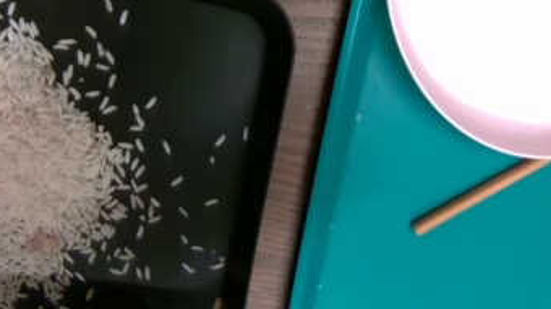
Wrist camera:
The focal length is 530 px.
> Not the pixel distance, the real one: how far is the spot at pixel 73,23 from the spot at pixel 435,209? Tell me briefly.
approx 20.1 centimetres
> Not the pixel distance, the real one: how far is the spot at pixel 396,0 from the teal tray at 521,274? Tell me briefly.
approx 17.8 centimetres
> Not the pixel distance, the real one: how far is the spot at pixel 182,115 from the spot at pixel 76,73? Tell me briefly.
approx 4.9 centimetres
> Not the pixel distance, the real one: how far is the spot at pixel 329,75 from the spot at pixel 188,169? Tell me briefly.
approx 8.4 centimetres
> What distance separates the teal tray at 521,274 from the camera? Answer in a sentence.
It's 29.7 centimetres away.
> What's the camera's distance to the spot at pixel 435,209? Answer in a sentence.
Its depth is about 28.3 centimetres.
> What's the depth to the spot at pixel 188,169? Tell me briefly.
Estimated at 26.9 centimetres.
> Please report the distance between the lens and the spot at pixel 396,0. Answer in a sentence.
It's roughly 24.4 centimetres from the lens.
